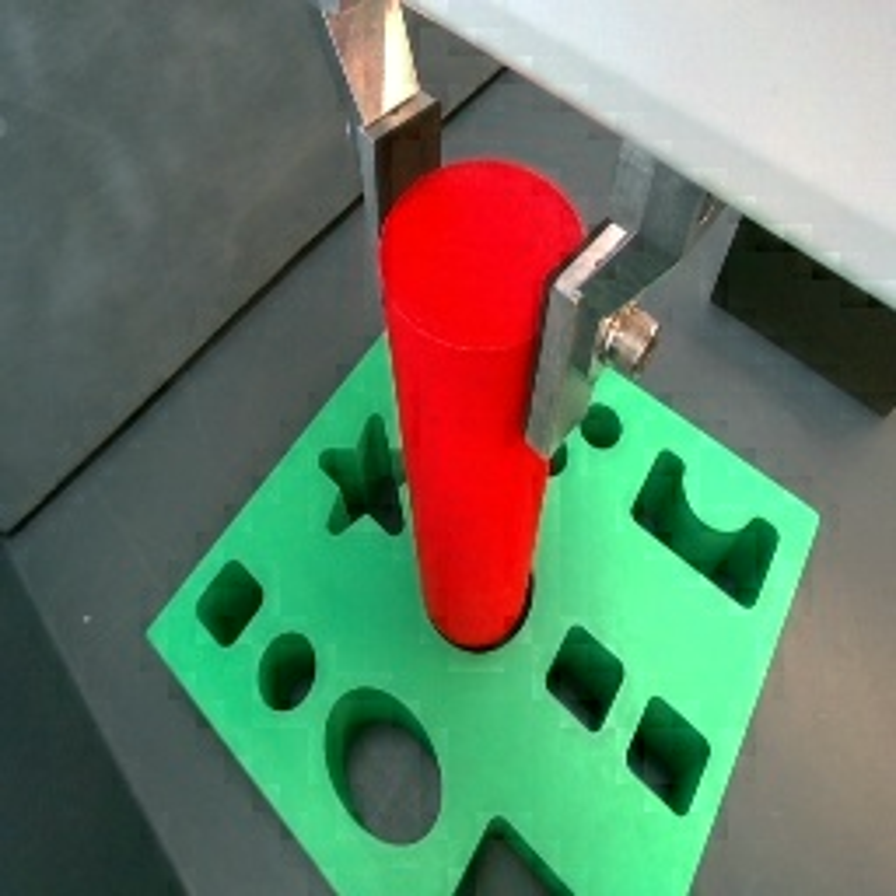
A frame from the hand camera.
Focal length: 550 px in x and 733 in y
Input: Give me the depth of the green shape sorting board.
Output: Roughly 22.8 cm from the viewpoint.
